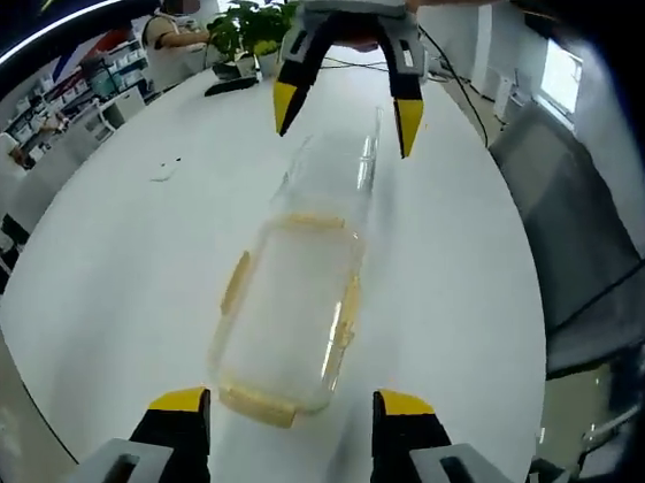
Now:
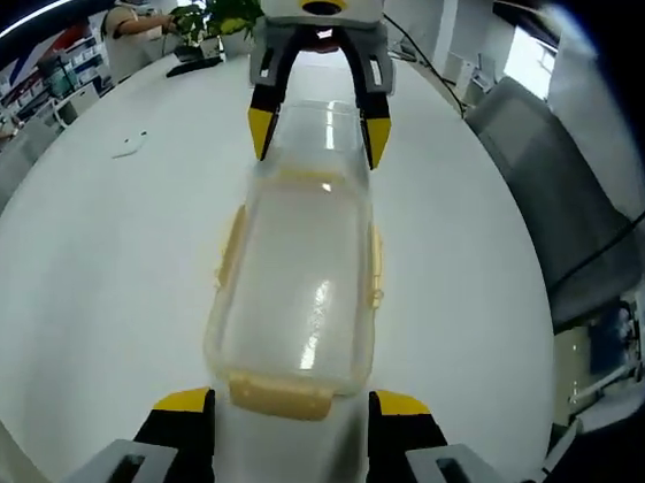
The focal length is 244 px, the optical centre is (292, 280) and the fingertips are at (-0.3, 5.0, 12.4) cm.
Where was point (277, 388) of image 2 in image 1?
[254, 399]
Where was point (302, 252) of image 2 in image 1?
[296, 290]
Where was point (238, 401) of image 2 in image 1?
[228, 405]
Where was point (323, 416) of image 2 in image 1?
[289, 426]
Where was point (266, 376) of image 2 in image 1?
[247, 389]
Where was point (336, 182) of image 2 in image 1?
[336, 227]
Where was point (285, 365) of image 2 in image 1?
[265, 381]
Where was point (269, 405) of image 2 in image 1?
[251, 412]
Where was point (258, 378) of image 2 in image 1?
[240, 390]
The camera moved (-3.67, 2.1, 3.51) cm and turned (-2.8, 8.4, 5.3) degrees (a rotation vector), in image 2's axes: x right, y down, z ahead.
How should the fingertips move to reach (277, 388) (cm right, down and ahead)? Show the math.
Match in image 1: (254, 399)
Lens distortion: small
Corrected for the turn = (254, 399) rotated by (2.8, -8.4, -5.3) degrees = (229, 393)
Parallax in x = 229 − 277 = -48 px
Pixels from centre = 229 − 292 = -63 px
Depth = (focal length × move right − pixels from centre × move ahead) / parallax = (244 × (-3.67) − (-63) × 3.51) / (-48) = (-895.48 − (-221.13)) / (-48) = -674.35 / (-48) = 14.0 cm
Right of the camera ≈ -0.9 cm
Down from the camera ≈ 6.6 cm
From the fingertips = (right, down, depth) − fingertips = (-0.9, 6.6, 14.0) − (-0.3, 5.0, 12.4) = (-0.6, 1.6, 1.6) cm
Between the fingers? no
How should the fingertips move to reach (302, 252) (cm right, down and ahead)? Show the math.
Match in image 1: (296, 290)
Lens distortion: small
Corrected for the turn = (296, 290) rotated by (2.8, -8.4, -5.3) degrees = (260, 279)
Parallax in x = 260 − 302 = -42 px
Pixels from centre = 260 − 292 = -32 px
Depth = (focal length × move right − pixels from centre × move ahead) / parallax = (244 × (-3.67) − (-32) × 3.51) / (-42) = (-895.48 − (-112.32)) / (-42) = -783.16 / (-42) = 18.6 cm
Right of the camera = (x − centre x) × depth / focal length = (302 − 292) × 18.6 / 244 = 0.8 cm
Down from the camera = (y − centre y) × depth / focal length = (252 − 280) × 18.6 / 244 = -2.1 cm
From the fingertips = (right, down, depth) − fingertips = (0.8, -2.1, 18.6) − (-0.3, 5.0, 12.4) = (1.1, -7.1, 6.2) cm
Between the fingers? no
